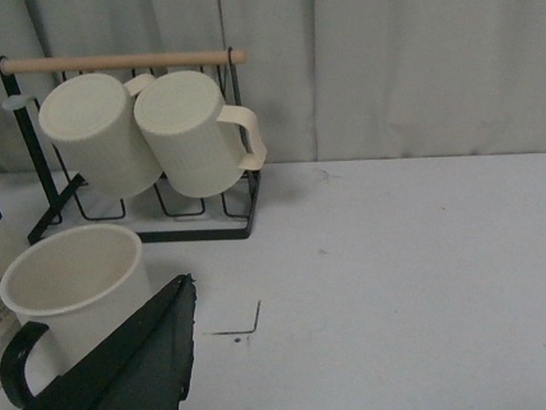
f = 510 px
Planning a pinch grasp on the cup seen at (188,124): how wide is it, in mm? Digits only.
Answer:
85
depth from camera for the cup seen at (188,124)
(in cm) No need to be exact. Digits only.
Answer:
42
